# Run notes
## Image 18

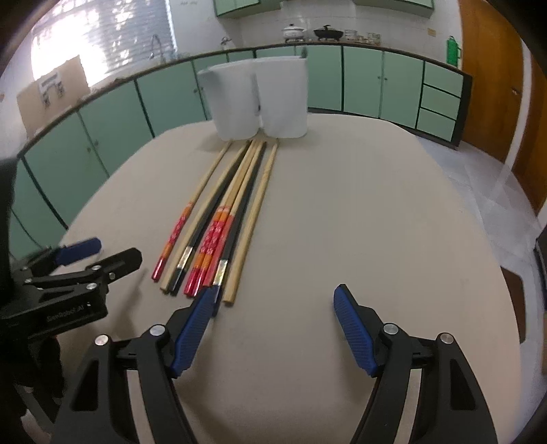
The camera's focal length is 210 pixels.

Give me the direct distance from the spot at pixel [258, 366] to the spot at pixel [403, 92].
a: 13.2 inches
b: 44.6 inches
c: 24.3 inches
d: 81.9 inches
d
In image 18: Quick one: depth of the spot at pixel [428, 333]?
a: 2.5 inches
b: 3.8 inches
b
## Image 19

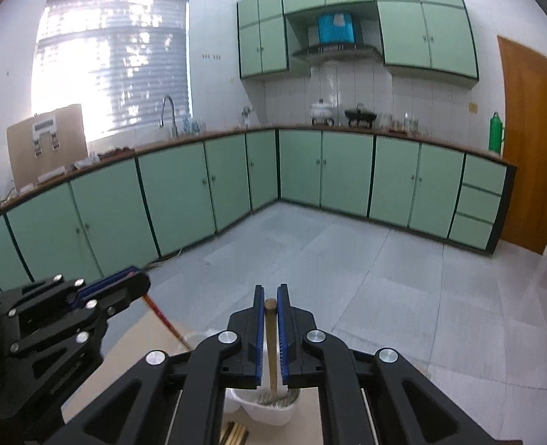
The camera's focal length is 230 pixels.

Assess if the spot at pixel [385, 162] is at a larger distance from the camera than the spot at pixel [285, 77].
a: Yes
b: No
b
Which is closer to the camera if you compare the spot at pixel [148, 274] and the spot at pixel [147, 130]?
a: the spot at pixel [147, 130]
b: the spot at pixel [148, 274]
b
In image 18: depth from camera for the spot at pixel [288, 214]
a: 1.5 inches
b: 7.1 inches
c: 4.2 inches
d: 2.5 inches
b
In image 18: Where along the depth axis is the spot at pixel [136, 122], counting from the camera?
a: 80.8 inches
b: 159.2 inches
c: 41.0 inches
c
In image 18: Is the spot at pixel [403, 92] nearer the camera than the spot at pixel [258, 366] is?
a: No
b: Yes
a
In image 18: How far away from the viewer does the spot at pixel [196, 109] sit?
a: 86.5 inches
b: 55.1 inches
b
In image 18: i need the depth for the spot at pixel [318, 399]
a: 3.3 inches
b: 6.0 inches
a
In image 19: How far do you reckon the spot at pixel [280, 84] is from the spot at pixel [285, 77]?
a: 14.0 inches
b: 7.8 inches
b
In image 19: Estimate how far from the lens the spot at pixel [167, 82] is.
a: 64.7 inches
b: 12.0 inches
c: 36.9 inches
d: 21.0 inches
a
